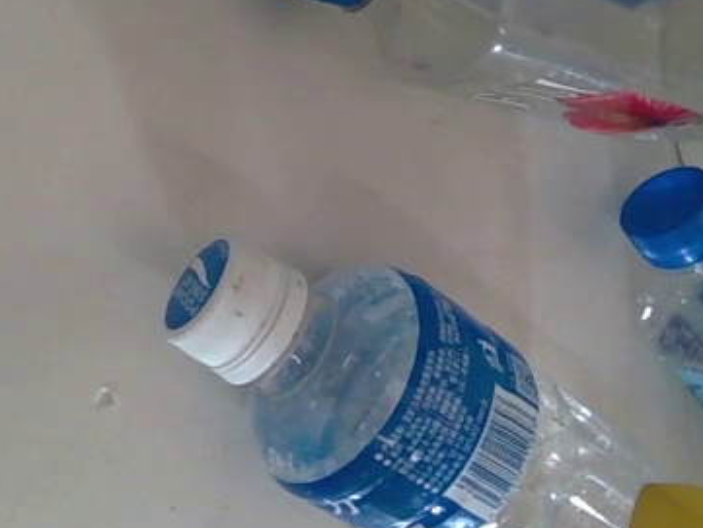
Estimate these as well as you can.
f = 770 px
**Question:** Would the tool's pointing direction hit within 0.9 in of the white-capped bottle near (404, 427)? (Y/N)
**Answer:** N

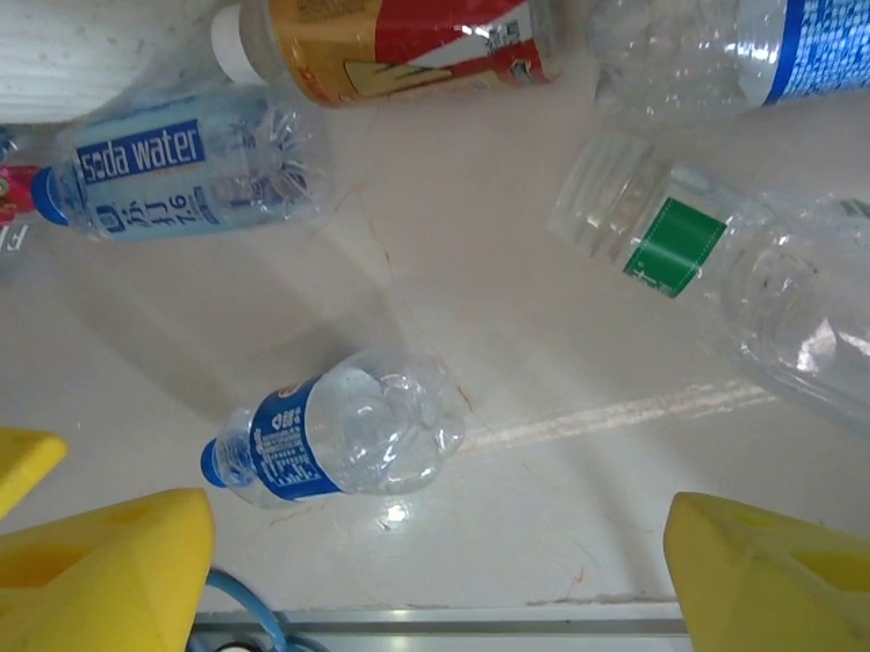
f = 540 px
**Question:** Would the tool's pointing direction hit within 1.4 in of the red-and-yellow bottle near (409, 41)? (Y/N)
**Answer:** N

